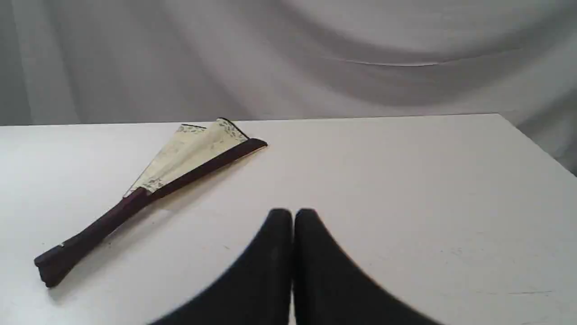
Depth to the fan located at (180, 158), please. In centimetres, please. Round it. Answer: 56 centimetres.
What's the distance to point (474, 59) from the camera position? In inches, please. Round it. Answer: 55 inches.
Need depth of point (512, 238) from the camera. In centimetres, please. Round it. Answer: 41 centimetres.
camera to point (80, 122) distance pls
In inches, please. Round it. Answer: 56 inches.
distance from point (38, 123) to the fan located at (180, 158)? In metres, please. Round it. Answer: 1.13 metres.
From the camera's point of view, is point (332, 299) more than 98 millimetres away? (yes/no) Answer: No.
